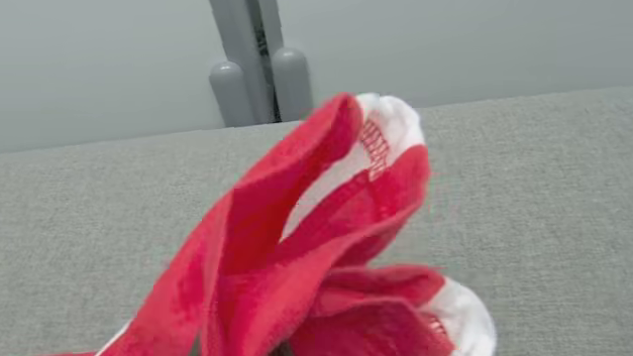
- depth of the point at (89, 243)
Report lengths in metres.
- roughly 0.258 m
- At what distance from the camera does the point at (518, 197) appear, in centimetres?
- roughly 24.6 cm
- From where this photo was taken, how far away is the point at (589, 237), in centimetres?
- roughly 22.6 cm
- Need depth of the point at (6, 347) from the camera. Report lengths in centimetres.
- roughly 21.6 cm
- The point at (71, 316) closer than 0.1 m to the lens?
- nope
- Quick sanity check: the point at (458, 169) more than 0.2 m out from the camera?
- yep
